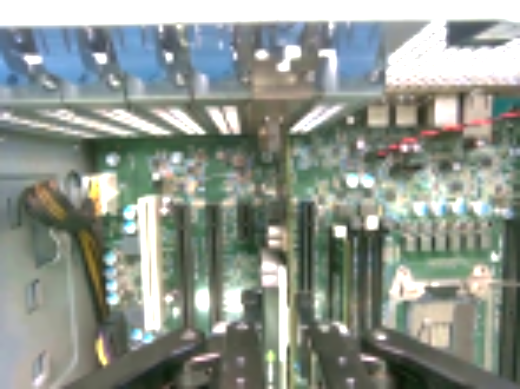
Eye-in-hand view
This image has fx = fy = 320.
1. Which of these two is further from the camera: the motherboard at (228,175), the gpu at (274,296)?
The motherboard, by depth.
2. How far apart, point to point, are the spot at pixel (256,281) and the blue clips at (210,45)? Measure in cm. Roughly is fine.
That's roughly 16cm.
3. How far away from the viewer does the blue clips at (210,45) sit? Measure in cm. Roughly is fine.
Around 9cm.
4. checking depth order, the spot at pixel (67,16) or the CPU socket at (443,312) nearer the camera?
The spot at pixel (67,16) is in front.
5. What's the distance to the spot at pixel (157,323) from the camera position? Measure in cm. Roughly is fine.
I'd say 20cm.
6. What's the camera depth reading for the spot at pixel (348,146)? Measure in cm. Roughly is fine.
Maybe 21cm.
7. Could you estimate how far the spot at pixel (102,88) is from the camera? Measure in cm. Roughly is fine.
It's about 10cm away.
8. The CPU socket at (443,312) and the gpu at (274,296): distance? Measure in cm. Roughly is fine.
Looks like 16cm.
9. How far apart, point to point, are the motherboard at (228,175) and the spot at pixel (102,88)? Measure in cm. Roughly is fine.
approx 12cm
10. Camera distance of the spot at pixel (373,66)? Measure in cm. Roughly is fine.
I'd estimate 9cm.
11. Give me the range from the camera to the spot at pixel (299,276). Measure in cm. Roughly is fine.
22cm from the camera.
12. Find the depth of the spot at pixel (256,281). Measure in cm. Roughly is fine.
Close to 22cm.
